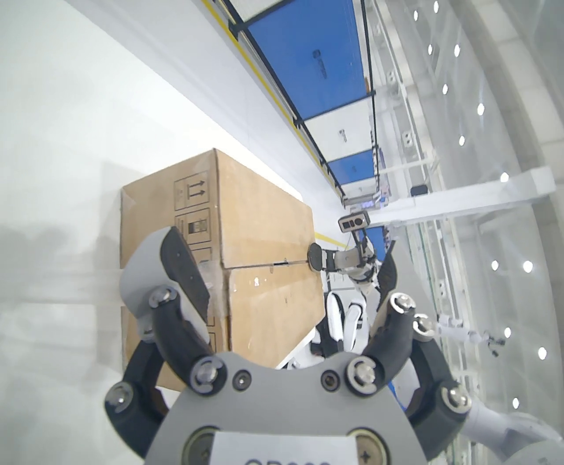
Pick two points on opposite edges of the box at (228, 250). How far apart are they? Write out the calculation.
True size ≈ 33.7 cm
Edge pixels: (147, 176), (313, 326)
Apparent size = √((313 − 147)² + (326 − 176)²) = 224 px
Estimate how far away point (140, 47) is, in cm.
98.9
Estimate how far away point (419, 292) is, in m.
0.09
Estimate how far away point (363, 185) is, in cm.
529.1
